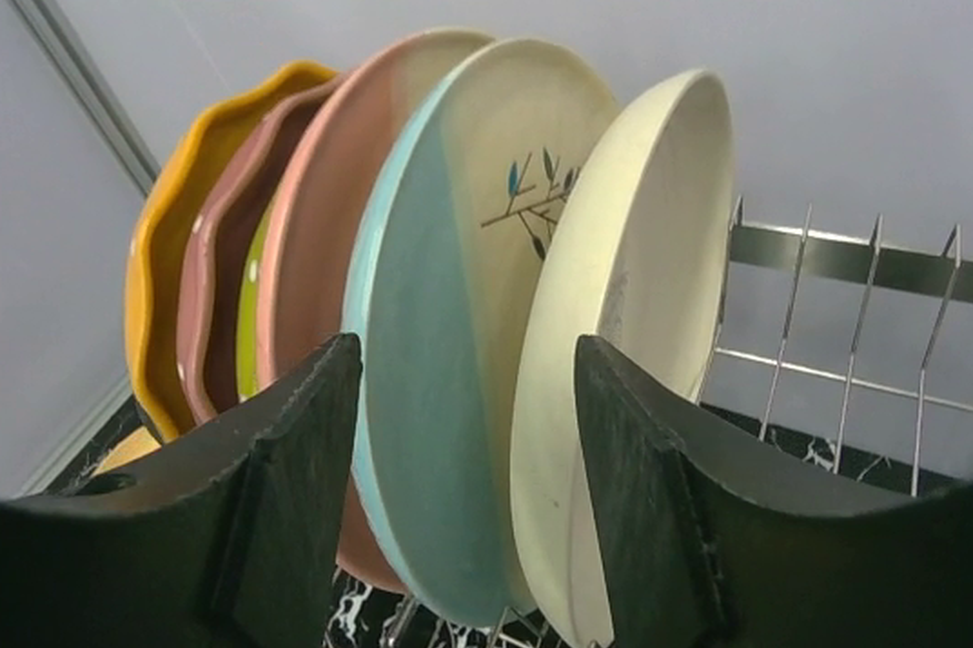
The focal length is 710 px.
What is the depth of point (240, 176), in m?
0.234
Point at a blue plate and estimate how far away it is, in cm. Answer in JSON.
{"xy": [480, 171], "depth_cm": 22.9}
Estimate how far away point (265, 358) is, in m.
0.193
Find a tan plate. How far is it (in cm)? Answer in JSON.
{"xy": [235, 207], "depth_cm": 23.2}
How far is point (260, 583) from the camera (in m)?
0.078
